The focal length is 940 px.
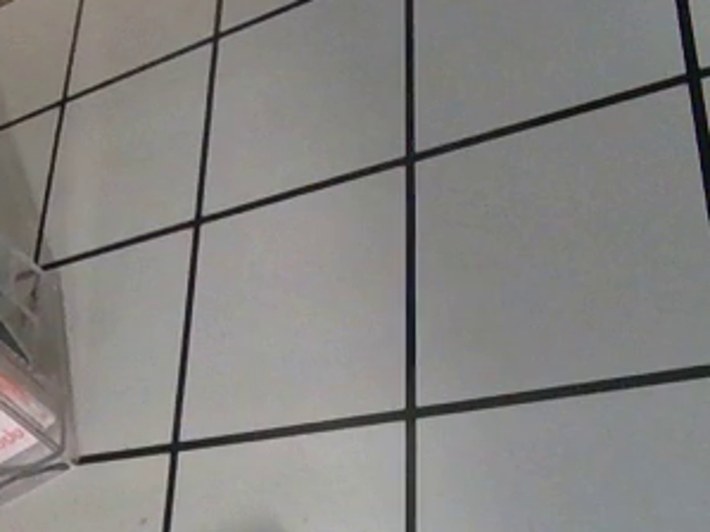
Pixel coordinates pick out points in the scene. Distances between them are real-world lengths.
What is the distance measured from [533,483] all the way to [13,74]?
39.0cm

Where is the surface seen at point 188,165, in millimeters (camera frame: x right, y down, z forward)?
(-74, -45, 419)

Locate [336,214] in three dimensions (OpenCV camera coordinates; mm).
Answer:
(-8, -19, 363)

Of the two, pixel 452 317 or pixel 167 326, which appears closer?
pixel 452 317

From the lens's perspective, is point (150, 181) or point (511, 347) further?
point (150, 181)

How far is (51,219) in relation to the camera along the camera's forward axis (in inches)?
17.82

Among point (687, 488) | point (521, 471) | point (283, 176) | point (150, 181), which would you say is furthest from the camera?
point (150, 181)

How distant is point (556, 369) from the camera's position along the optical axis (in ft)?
0.963

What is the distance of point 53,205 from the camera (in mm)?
457

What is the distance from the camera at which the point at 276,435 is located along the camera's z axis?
33.3cm

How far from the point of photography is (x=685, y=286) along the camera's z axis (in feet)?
0.935

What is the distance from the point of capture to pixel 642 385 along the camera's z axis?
0.278m

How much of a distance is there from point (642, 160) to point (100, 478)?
23.3cm

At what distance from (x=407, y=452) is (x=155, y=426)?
4.40 inches

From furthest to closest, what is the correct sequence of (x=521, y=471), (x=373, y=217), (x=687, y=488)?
(x=373, y=217)
(x=521, y=471)
(x=687, y=488)

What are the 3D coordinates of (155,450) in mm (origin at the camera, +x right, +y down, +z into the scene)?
(-78, 72, 358)

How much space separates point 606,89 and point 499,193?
49mm

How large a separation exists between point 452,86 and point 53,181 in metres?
0.215

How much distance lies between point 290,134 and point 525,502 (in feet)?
0.614

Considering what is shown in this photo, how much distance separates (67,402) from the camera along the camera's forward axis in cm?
38.7

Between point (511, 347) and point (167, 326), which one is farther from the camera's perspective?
point (167, 326)

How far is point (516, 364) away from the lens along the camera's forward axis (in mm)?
300

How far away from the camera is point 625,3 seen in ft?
1.115
